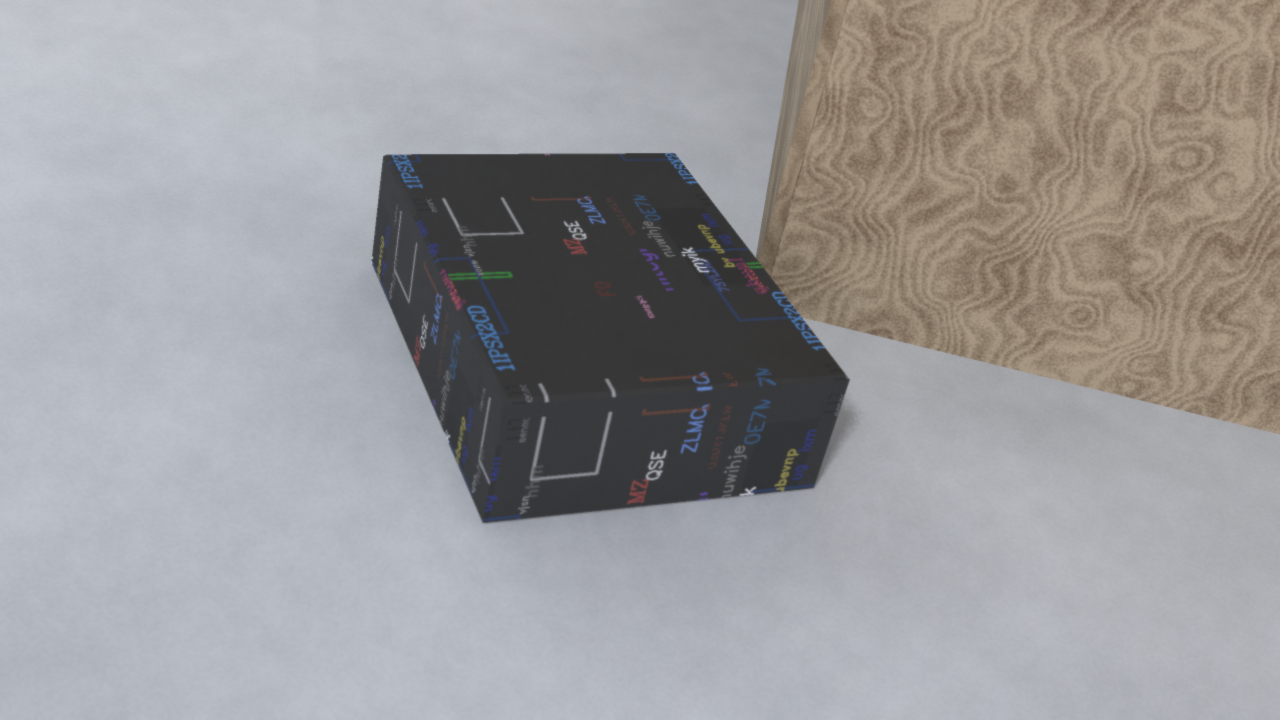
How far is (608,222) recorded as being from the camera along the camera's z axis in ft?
1.084

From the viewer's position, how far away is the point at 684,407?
28.7cm

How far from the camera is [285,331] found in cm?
32.5

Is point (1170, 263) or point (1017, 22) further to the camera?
point (1170, 263)

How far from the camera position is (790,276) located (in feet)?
1.199

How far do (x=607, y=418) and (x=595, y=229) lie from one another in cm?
6.0

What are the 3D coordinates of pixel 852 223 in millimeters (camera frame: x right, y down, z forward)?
(49, -32, 355)

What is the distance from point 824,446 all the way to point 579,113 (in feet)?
0.552

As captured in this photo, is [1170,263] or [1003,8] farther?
[1170,263]

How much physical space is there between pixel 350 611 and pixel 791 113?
18.7 centimetres

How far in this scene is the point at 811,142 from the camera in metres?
0.346

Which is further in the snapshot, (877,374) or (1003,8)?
(877,374)

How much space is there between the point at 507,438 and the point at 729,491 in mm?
53

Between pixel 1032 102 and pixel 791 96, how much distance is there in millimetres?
93

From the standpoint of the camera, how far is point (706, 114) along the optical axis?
0.457 meters

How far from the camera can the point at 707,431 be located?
29.3cm

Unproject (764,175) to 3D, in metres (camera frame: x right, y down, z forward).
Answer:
(0.035, -0.052, 0.431)

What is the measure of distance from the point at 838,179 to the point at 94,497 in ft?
0.575

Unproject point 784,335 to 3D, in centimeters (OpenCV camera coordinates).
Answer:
(2.9, -0.5, 30.6)

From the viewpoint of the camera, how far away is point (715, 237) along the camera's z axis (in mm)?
334

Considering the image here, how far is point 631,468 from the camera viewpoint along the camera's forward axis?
0.292 metres
